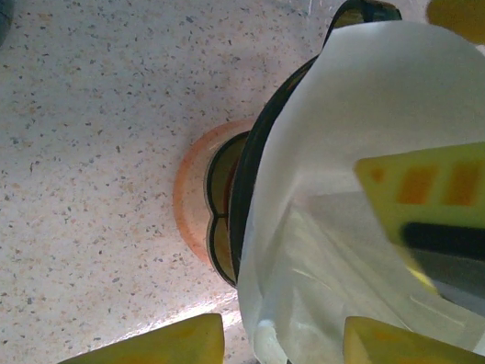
- Where's the coffee filter @ column 380, row 102 relative to the claw, left or right? Tell me briefly.
- The answer is right.
- Is the coffee filter @ column 380, row 102 beyond where the jaws end up after a 5 centimetres advance along their pointing direction?
- nope
- wrist camera vertical offset from the tool axis to the coffee filter @ column 380, row 102
(in cm) Tell me briefly.
- 5.4 centimetres up.
